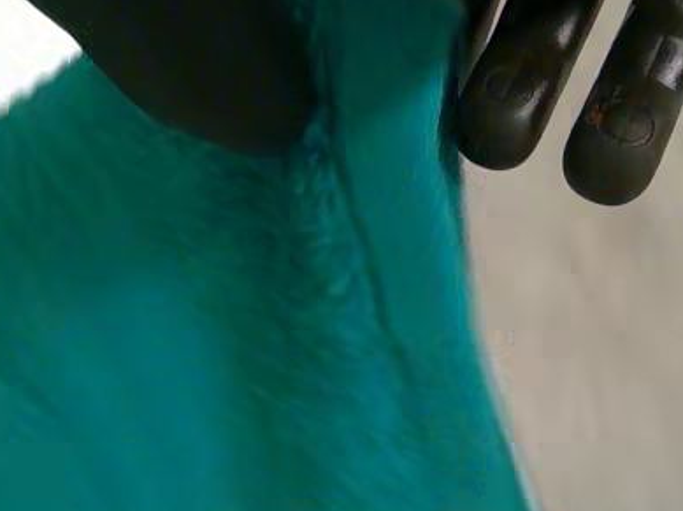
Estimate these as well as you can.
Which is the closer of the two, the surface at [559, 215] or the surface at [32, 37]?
the surface at [32, 37]
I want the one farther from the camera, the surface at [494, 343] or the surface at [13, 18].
the surface at [494, 343]
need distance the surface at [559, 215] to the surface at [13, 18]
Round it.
41 cm
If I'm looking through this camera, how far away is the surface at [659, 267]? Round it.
52 cm
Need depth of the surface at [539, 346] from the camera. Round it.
58 cm
